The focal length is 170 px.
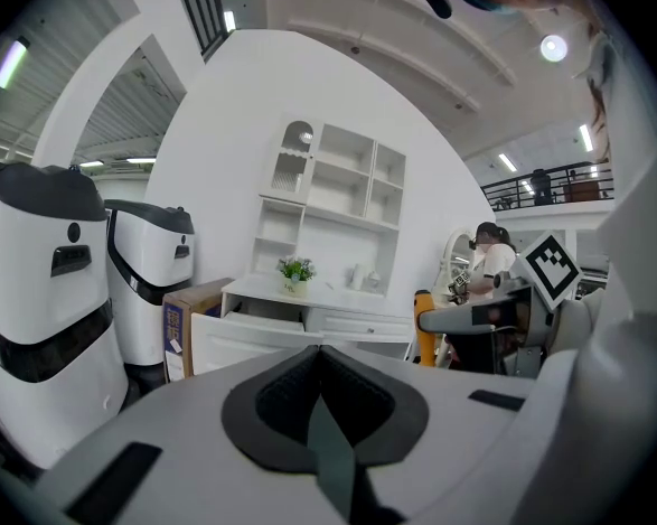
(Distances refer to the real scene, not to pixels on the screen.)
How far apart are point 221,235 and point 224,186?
1.264 ft

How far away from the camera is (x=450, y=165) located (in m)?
1.608

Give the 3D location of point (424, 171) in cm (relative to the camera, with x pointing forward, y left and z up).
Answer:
(150.1, -99.4, 92.9)

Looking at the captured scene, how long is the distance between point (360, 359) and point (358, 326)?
0.735 metres

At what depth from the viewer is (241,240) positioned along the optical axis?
3.797 ft

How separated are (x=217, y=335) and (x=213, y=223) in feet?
3.387

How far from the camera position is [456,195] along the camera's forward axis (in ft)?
5.380

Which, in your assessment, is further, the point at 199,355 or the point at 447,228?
the point at 447,228

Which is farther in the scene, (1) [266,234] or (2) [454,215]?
(2) [454,215]

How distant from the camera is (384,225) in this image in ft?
3.778

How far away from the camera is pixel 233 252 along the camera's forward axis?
115.1cm

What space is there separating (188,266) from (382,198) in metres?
1.550

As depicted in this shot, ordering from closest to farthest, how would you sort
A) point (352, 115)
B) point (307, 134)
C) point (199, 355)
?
point (199, 355)
point (307, 134)
point (352, 115)

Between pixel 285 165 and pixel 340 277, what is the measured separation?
905 mm

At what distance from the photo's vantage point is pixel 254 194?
1156 mm

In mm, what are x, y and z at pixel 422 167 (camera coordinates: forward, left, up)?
(1492, -970, 973)

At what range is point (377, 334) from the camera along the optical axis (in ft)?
2.604

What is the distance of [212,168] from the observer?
1.068 meters

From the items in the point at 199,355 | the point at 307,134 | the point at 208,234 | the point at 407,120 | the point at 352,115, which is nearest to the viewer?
the point at 199,355

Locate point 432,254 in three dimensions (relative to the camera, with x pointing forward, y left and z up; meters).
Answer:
(1.584, -1.059, 0.081)

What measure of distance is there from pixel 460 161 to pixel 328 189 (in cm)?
185.3

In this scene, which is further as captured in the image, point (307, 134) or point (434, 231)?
point (434, 231)

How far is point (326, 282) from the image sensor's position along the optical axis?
4.335ft
